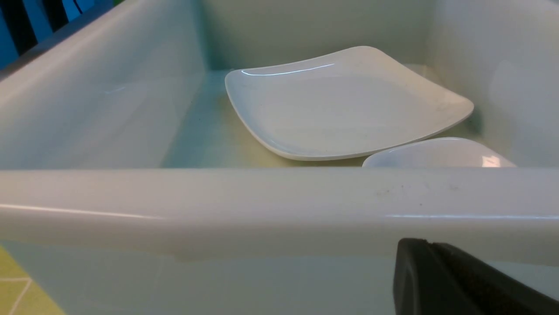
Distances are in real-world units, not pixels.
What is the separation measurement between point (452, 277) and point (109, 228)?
10.4cm

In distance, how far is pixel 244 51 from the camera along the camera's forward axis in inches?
23.06

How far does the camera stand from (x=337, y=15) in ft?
1.815

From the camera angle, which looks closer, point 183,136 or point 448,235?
point 448,235

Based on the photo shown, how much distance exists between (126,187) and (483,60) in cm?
39.8

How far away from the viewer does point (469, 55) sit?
443mm

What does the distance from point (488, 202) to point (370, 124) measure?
31.8 centimetres

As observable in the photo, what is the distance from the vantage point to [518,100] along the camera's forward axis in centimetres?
35.2

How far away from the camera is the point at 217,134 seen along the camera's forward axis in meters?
0.442

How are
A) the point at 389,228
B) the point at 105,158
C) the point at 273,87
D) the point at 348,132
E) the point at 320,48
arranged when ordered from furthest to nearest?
the point at 320,48 → the point at 273,87 → the point at 348,132 → the point at 105,158 → the point at 389,228

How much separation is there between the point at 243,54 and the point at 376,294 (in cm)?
49.7

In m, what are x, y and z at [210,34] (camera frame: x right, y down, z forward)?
(-0.103, -0.186, 0.575)

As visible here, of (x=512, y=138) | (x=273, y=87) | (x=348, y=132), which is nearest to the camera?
(x=512, y=138)

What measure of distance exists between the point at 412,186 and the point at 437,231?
0.054 feet

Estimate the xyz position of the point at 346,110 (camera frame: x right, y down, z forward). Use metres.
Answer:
(0.076, -0.060, 0.457)

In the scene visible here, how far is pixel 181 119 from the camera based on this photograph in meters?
0.457

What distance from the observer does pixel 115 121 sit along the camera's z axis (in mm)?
309

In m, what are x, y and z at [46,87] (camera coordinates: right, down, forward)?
(-0.137, -0.044, 0.232)

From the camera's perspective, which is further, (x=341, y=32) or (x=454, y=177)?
(x=341, y=32)

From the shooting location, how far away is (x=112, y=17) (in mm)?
338

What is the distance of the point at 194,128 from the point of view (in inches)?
17.91

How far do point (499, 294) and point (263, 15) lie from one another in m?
0.541

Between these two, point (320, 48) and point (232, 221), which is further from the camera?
point (320, 48)
